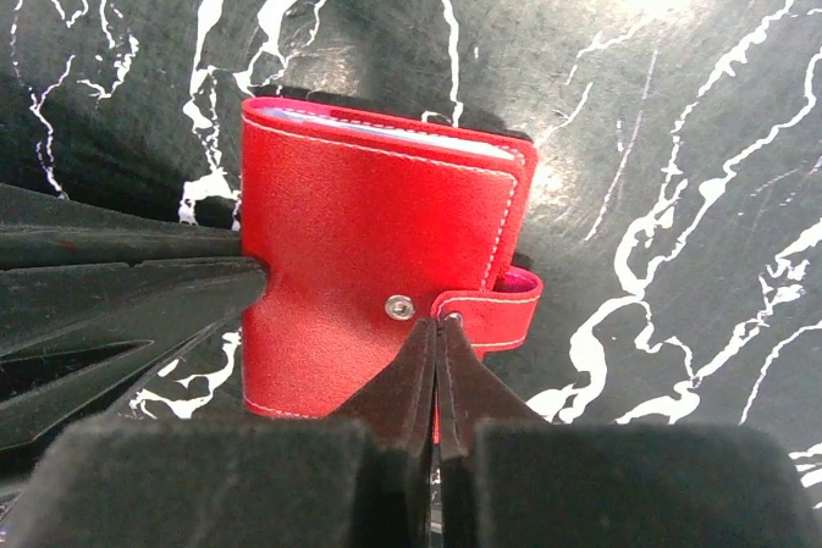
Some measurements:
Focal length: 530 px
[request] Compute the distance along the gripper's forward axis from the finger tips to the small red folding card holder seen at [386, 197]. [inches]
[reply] 0.9 in forward.
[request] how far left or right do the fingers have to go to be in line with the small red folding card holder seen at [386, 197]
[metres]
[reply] 0.013 m to the left, roughly.
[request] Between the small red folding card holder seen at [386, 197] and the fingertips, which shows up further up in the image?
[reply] The small red folding card holder seen at [386, 197] is further up in the image.
